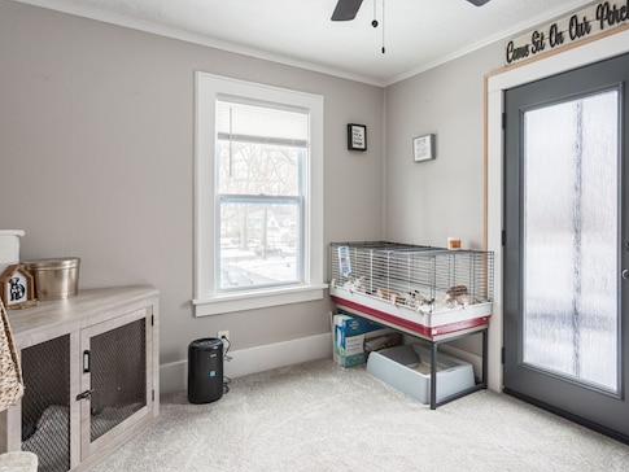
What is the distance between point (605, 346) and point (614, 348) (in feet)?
0.16

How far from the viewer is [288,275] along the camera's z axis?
3547 mm

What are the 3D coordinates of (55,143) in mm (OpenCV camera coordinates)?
(-1575, -568, 2661)

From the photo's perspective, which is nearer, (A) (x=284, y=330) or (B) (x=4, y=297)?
(B) (x=4, y=297)

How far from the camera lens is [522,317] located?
8.83ft

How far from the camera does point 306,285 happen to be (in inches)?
140

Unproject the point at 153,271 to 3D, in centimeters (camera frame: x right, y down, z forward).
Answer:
(-110, 25, 296)

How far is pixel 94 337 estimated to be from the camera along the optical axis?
7.15 feet

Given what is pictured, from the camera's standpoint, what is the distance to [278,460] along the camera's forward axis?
2132mm

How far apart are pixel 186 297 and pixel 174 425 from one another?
2.89 ft

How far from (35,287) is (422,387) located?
7.73 feet

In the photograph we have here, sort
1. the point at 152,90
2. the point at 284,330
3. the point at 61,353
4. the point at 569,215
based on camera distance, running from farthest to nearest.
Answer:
the point at 284,330
the point at 152,90
the point at 569,215
the point at 61,353

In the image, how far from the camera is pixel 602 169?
221cm

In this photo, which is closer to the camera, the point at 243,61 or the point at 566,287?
the point at 566,287

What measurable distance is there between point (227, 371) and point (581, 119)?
2.98m

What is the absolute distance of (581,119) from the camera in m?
2.30

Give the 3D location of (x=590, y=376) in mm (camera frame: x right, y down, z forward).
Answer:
(1656, 845, 2309)

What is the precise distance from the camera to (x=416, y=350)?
3.38 meters

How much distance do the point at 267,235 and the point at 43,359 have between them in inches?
69.1

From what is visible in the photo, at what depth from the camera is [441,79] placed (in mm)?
3251

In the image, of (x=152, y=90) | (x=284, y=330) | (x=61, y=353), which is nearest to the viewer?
(x=61, y=353)

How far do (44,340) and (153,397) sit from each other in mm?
874

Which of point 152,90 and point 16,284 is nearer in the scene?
point 16,284
